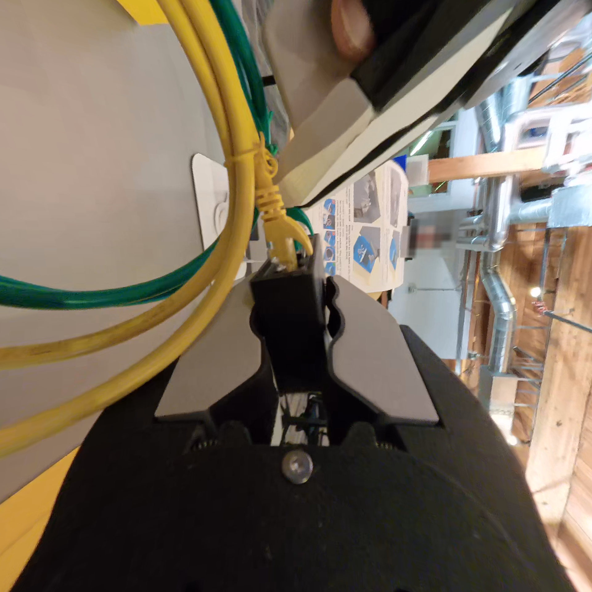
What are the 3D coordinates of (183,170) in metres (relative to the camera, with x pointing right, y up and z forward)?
(-0.171, 0.191, 0.378)

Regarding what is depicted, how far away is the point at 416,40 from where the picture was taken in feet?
0.22

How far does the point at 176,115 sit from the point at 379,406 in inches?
18.30

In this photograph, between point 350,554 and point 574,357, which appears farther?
point 574,357

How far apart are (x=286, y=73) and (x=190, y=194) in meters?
0.36

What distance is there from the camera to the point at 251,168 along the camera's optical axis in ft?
0.24

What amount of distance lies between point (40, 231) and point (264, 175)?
0.23 metres

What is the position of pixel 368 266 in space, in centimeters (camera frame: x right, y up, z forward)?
(15.3, 6.3, 52.2)

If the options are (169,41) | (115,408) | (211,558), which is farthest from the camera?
(169,41)

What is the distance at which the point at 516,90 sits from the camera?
8.634 feet

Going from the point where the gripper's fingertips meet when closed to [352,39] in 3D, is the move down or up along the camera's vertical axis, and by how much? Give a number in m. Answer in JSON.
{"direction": "up", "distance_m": 0.066}

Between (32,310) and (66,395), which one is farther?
(66,395)

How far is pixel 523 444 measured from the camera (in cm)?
350.8

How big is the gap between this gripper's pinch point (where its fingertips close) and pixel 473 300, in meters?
4.65

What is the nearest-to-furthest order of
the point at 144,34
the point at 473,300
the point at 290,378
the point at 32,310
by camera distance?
1. the point at 290,378
2. the point at 32,310
3. the point at 144,34
4. the point at 473,300

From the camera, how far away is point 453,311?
452.6cm

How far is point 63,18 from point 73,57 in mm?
28

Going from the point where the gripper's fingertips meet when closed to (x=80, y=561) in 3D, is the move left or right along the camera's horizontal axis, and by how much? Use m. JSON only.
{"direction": "left", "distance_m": 0.033}

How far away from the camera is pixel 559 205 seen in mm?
2012

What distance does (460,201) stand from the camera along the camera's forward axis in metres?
3.63

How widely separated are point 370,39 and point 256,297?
8.7cm

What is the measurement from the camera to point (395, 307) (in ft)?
15.50

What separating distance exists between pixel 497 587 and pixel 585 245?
144.03 inches

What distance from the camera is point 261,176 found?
8.1cm

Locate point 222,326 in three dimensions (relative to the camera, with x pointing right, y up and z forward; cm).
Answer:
(-2.7, -1.1, 9.0)

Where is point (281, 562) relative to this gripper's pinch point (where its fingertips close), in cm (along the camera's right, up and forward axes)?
(-0.3, -5.1, -10.5)

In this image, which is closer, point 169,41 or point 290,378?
point 290,378
